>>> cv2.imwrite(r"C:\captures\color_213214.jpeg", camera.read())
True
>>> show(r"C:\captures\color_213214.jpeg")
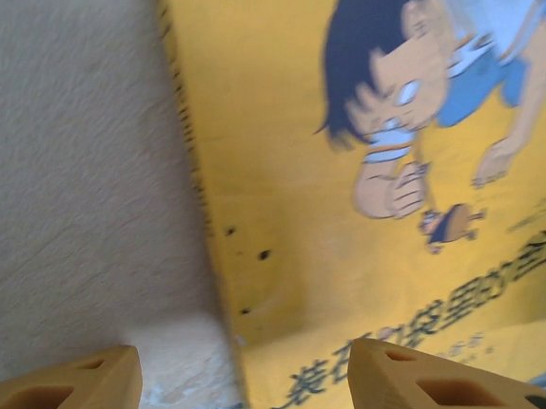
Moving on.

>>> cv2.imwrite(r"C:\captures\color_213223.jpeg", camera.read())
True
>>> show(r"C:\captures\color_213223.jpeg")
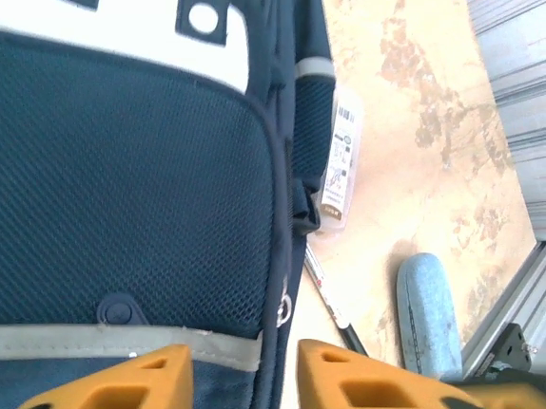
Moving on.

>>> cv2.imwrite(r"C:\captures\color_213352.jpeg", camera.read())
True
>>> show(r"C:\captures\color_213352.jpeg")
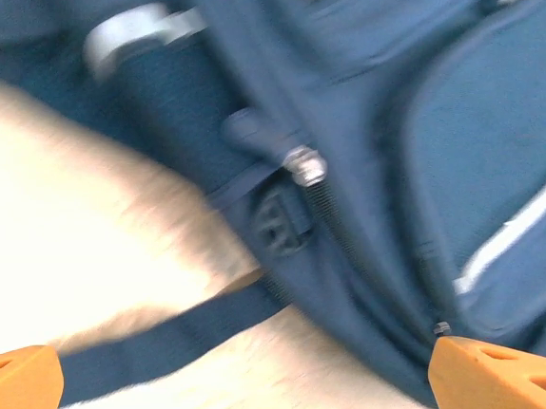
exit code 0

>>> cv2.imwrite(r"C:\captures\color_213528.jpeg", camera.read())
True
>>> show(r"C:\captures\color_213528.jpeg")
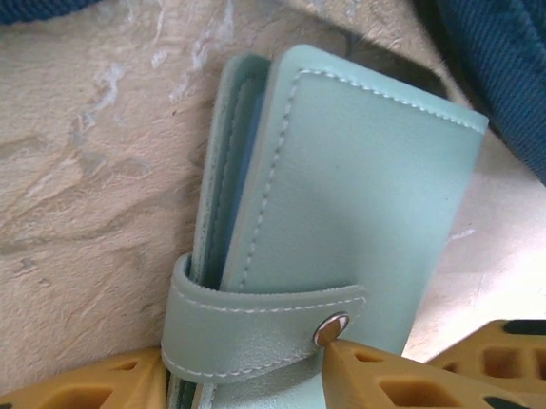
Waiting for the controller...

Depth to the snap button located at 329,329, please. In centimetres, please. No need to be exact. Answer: 8
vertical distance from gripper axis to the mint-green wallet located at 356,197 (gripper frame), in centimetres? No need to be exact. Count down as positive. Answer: -4
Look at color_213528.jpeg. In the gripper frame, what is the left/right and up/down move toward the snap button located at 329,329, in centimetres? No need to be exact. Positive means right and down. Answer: [2, -1]
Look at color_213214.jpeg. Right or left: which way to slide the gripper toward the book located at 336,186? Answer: right
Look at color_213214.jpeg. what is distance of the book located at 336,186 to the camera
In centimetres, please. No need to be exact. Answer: 9
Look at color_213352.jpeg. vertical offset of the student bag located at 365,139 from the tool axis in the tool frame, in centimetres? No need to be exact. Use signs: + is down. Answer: -3
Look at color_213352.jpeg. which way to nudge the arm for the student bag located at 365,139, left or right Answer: right
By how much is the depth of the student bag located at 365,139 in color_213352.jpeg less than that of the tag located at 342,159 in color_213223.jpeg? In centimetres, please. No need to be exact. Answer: 14
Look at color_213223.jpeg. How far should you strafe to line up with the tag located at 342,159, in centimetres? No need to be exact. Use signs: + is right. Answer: 8
